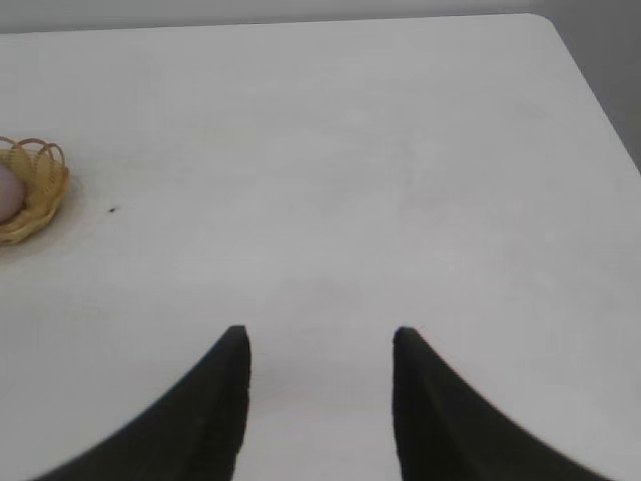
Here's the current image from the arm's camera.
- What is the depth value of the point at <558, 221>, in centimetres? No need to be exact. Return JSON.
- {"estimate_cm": 42}
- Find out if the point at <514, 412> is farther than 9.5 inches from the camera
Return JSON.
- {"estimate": true}
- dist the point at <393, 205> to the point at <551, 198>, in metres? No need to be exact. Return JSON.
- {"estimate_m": 0.13}
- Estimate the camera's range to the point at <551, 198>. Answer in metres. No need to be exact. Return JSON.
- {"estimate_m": 0.43}
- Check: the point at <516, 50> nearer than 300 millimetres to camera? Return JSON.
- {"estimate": false}
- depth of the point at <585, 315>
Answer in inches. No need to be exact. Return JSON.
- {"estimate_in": 14}
